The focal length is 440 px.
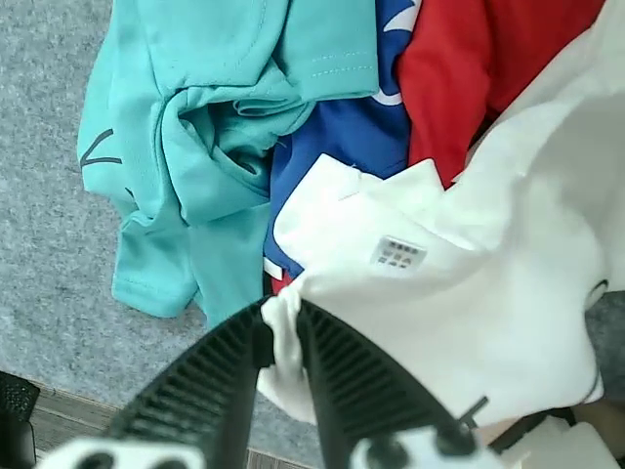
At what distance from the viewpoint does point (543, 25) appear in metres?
0.200

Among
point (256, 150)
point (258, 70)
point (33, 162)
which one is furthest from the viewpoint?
point (33, 162)

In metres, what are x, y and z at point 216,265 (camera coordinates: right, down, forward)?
(-0.052, 0.016, 0.243)

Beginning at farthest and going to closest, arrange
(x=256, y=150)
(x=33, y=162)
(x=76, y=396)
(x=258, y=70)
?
1. (x=76, y=396)
2. (x=33, y=162)
3. (x=256, y=150)
4. (x=258, y=70)

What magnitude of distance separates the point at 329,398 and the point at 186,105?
14.6 centimetres

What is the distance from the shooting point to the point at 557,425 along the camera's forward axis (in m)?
0.226

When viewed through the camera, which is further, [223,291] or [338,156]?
[223,291]

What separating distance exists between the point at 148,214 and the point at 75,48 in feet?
0.417

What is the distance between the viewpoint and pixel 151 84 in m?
0.198

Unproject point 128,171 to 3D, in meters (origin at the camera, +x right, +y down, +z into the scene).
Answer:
(-0.088, -0.031, 0.214)

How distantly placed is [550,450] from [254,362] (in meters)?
0.183

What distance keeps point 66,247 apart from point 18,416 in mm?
1214

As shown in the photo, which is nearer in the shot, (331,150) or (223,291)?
(331,150)

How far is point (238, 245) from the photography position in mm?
232

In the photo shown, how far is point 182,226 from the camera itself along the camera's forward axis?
0.224 metres

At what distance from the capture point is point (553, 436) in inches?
8.72

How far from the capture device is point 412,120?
20.1 cm

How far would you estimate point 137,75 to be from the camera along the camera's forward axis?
0.202 metres

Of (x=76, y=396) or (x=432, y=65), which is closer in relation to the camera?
(x=432, y=65)

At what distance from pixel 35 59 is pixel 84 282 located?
0.471 ft

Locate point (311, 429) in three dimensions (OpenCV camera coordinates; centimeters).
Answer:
(0.0, 12.0, 27.4)

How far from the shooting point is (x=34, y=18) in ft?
0.879

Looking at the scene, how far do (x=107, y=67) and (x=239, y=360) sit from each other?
0.595 ft
